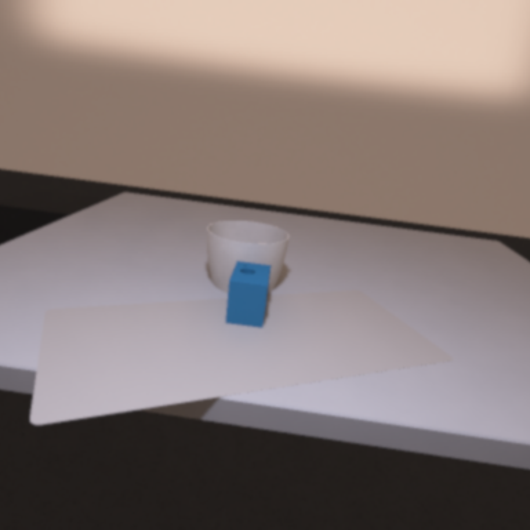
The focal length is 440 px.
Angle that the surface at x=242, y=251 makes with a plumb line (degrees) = 3
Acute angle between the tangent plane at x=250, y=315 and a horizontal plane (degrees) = 90
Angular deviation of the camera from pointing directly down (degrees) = 70
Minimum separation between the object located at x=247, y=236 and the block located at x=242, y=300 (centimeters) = 0.6
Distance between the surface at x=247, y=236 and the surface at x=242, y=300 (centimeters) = 19.0
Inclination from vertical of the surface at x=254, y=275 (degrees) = 85
